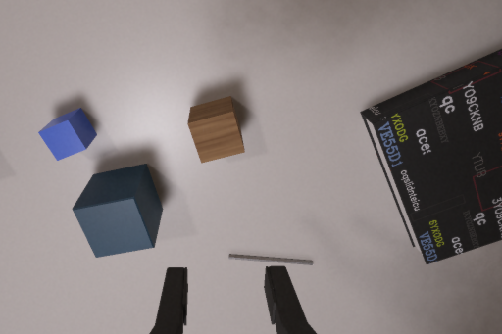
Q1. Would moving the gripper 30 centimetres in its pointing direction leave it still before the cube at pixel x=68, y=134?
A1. nope

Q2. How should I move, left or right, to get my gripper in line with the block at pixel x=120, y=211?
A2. left

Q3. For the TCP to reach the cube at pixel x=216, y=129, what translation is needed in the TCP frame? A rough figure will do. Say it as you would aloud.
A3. left: zero centimetres, up: two centimetres, forward: eleven centimetres

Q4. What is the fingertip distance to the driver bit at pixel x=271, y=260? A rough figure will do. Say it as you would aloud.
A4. twenty centimetres

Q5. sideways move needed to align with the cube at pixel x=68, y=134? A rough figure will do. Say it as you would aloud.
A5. left: eleven centimetres

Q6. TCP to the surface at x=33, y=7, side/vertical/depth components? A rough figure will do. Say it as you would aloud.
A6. left: thirteen centimetres, up: eleven centimetres, forward: fifteen centimetres

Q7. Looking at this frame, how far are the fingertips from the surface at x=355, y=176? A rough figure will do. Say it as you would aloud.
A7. nineteen centimetres

